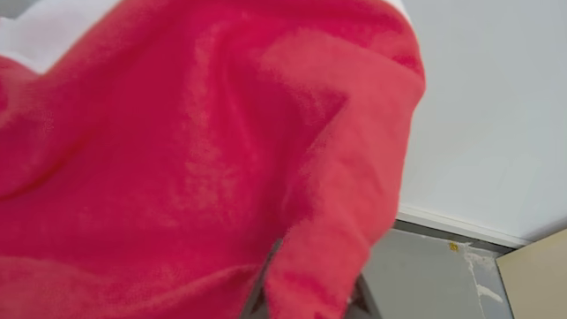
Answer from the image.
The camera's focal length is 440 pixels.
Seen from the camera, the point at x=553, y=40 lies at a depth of 43.8 centimeters.
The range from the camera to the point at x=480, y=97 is 49.1 centimeters.
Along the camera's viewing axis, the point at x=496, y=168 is 58.7 centimeters out.
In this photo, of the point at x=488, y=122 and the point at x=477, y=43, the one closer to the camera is the point at x=477, y=43.
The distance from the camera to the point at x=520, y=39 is 43.7 centimeters.
